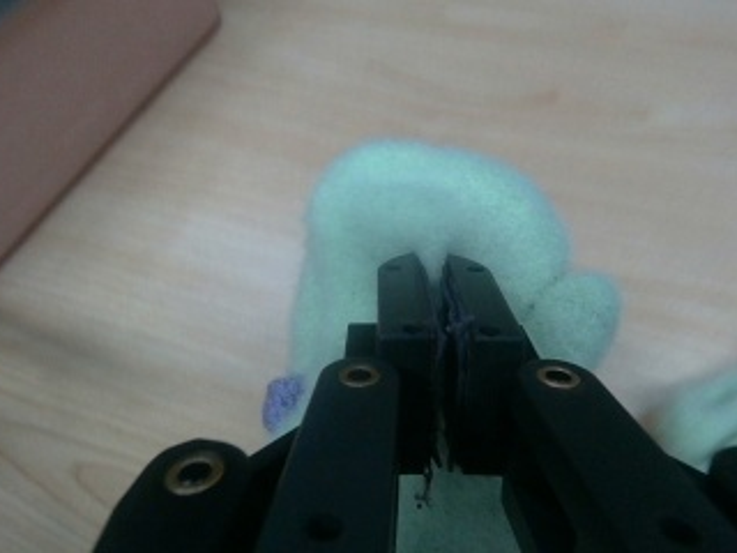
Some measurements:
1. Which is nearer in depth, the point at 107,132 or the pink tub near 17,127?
the pink tub near 17,127
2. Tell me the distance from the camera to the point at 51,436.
175 mm
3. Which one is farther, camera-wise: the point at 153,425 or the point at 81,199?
the point at 81,199
